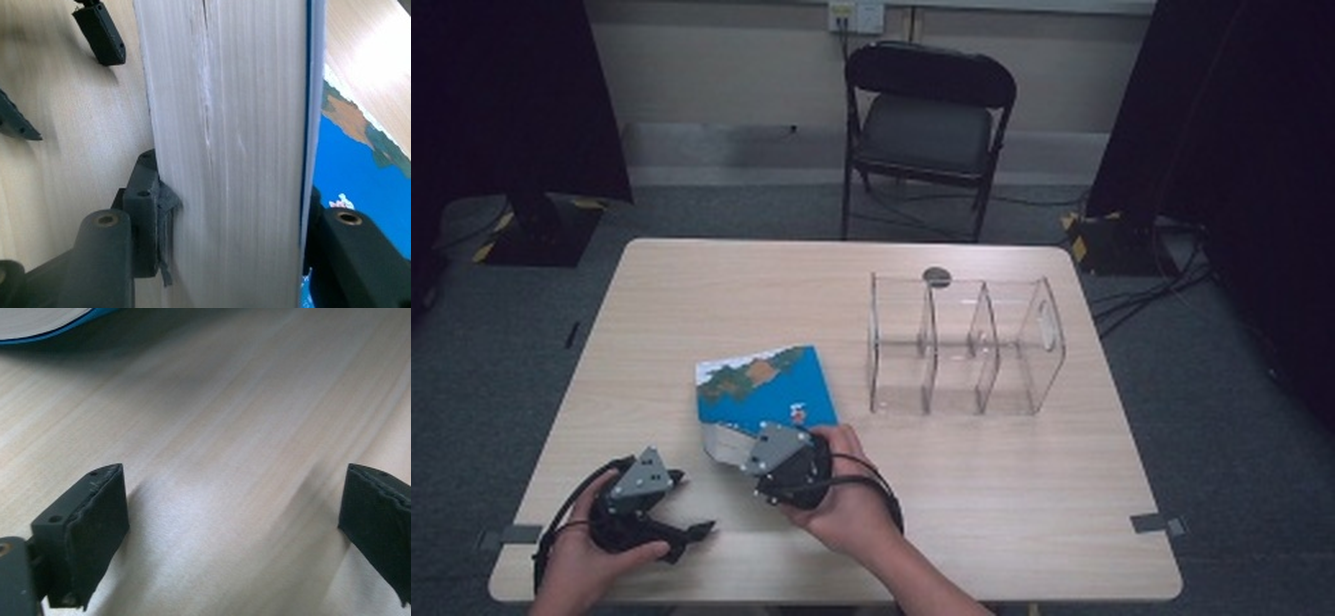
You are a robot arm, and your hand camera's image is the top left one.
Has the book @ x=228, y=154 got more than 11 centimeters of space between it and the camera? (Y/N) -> N
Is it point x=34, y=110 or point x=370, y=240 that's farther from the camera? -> point x=34, y=110
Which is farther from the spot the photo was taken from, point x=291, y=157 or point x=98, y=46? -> point x=98, y=46
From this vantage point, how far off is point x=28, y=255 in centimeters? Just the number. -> 14.4
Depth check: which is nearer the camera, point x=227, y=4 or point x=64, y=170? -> point x=227, y=4
